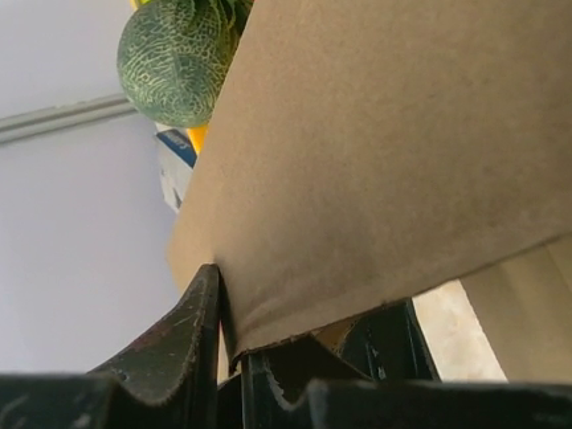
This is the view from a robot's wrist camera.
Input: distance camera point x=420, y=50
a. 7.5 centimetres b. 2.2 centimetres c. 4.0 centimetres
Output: a
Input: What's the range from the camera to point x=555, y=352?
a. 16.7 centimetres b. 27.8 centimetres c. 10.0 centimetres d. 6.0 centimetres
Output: b
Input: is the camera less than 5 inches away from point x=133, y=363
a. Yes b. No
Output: a
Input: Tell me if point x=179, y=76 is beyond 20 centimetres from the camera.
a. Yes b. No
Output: a
